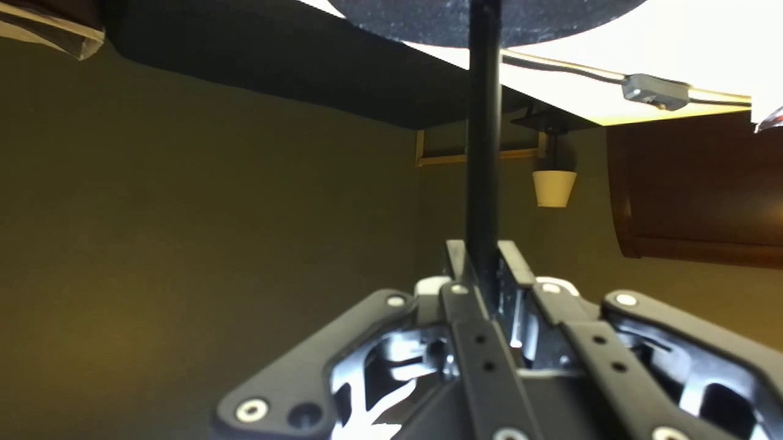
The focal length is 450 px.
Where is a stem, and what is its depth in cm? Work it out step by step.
Location: (483, 158)
Edges: (467, 143), (500, 144)
Size in pixels = √((500 - 467)² + (144 - 143)²) = 33 px
Physical size ≈ 1.2 cm
Distance from the camera = focal length · physical size / size in pixels = 450 · 1.2 / 33 = 16.4 cm
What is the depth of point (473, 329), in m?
0.10
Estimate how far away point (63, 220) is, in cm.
207.9
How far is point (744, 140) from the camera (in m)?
1.75
